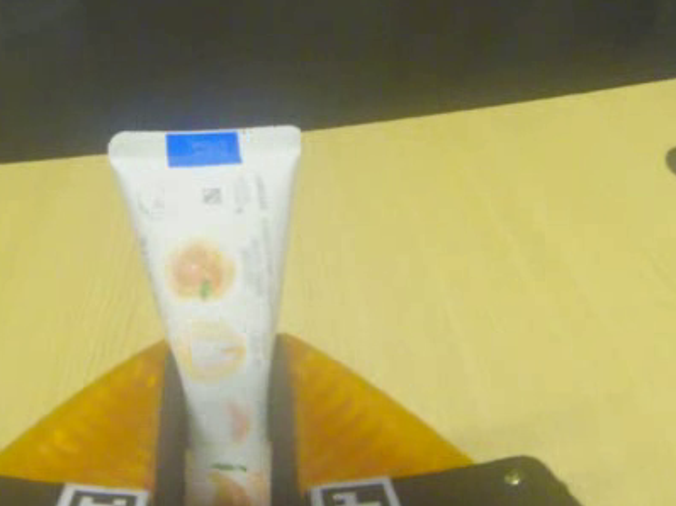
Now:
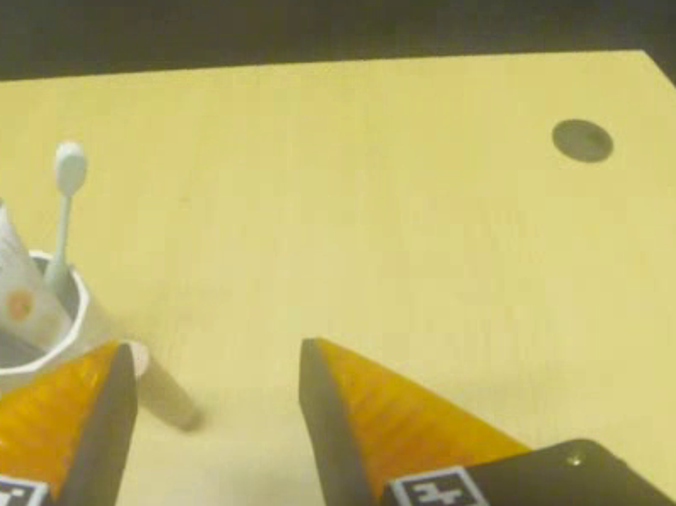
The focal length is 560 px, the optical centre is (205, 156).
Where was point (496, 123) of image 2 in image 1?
[611, 157]
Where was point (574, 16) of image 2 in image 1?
[632, 48]
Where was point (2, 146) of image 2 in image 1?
[35, 238]
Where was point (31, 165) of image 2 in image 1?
[85, 260]
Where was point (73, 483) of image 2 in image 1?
on the gripper
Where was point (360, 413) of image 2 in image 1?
on the gripper
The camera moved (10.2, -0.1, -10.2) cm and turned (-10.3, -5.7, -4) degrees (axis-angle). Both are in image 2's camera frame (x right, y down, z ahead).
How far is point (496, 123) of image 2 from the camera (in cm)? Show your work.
Match in image 1: (611, 157)
Lens distortion: too large to triangulate
Estimated depth ≈ 39.7 cm
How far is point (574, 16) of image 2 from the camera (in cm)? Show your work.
Match in image 1: (632, 48)
Lens distortion: too large to triangulate
Estimated depth ≈ 46.2 cm
